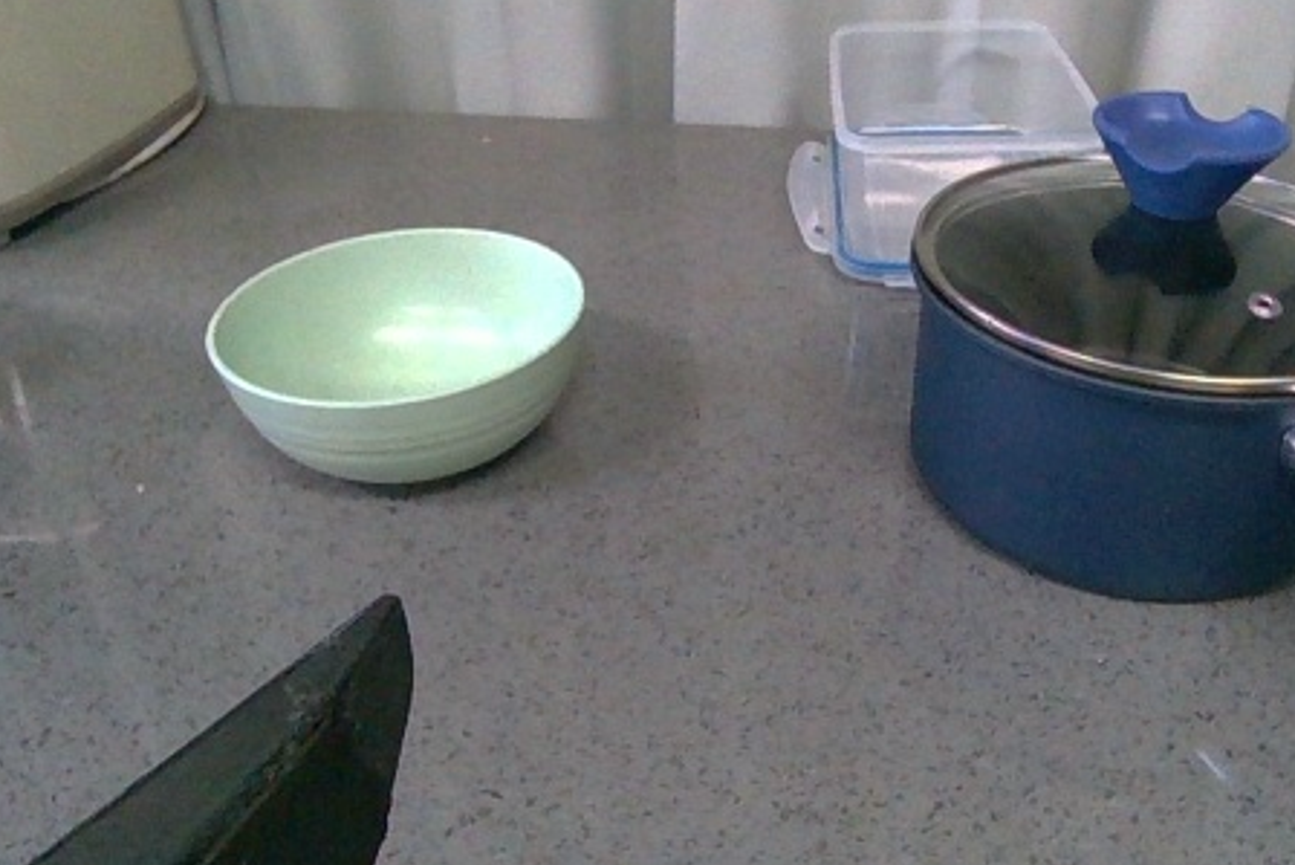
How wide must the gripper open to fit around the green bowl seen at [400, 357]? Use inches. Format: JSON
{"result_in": 5.0}
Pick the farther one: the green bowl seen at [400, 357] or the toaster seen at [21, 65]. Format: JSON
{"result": "toaster"}
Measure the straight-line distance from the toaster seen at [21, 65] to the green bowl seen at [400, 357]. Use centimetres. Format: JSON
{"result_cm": 30.2}
